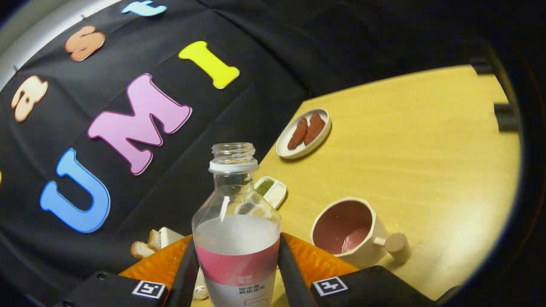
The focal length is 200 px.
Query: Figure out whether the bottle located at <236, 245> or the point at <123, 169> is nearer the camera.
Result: The bottle located at <236, 245>
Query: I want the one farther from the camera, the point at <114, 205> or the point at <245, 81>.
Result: The point at <245, 81>
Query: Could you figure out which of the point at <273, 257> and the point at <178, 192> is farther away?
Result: The point at <178, 192>
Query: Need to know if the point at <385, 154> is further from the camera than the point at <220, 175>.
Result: Yes
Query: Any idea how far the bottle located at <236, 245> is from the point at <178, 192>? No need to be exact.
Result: Around 0.63 m
